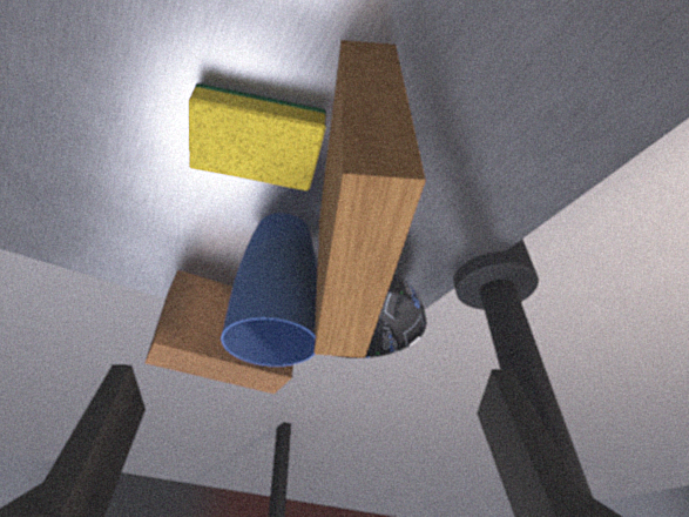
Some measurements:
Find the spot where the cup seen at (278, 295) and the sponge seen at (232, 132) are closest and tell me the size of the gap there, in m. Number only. 0.050
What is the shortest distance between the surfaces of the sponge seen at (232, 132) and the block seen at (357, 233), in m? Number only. 0.005
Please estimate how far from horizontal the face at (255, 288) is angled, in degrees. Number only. 89
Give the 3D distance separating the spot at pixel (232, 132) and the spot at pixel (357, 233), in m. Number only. 0.157
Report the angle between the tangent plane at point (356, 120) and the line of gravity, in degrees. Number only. 0
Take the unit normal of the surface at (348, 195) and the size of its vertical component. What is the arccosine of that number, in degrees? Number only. 0
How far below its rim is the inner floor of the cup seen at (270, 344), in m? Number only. 0.128
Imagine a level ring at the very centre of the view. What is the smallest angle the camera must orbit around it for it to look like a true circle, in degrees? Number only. 50
